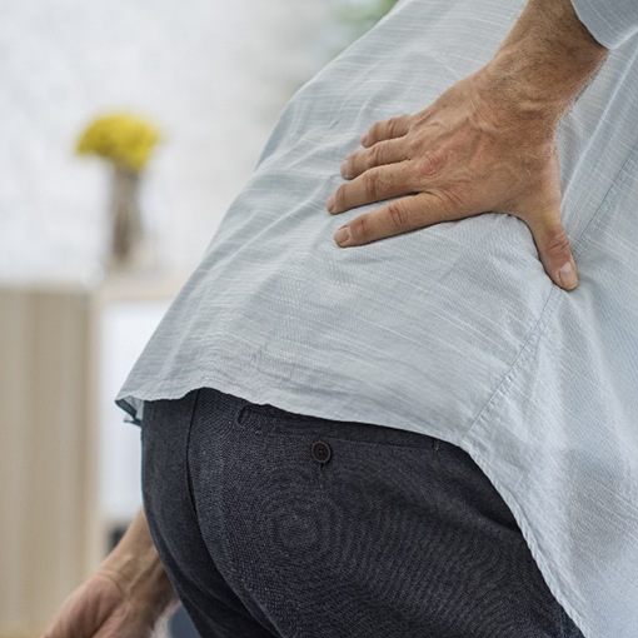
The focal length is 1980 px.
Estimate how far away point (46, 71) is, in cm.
390.7
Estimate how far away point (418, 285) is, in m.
1.48
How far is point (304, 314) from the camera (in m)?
1.49
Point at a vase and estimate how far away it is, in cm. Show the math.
Pixel: (125, 217)
Opposite edges: (124, 267), (125, 167)
Size in pixels = √((125 - 124)² + (267 - 167)²) = 100 px
Actual size ≈ 18.0 cm
Distance from the camera = focal length · actual size / size in pixels = 1980 · 18.0 / 100 = 356.4 cm
